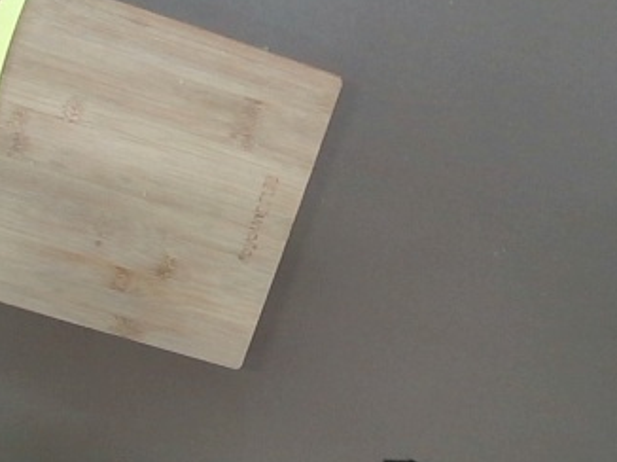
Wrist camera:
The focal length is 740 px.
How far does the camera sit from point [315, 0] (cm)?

The depth is 52.2 cm.

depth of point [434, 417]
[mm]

That's 620 mm.

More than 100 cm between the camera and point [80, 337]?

No

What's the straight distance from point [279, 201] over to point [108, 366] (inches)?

About 7.3 in apart.

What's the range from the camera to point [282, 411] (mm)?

Estimated at 597 mm.

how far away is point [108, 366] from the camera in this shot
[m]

Depth: 0.562 m.

